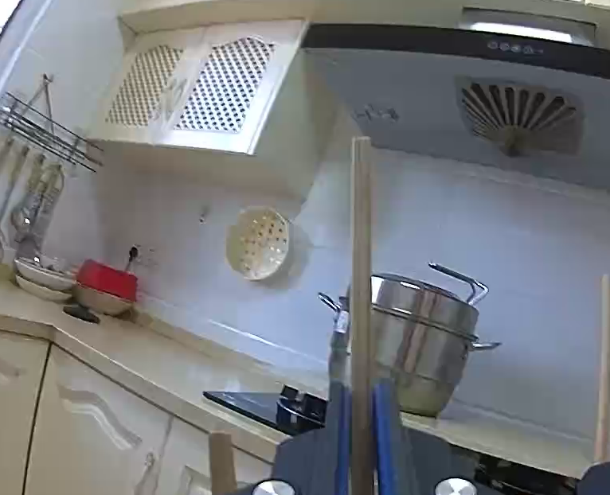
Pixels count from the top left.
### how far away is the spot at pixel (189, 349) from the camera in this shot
120.7 centimetres

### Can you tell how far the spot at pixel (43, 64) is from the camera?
119.3 centimetres

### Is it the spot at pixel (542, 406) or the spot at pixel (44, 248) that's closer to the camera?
The spot at pixel (542, 406)

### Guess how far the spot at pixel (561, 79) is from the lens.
71.1 centimetres

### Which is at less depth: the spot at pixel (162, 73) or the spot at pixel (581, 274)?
The spot at pixel (581, 274)

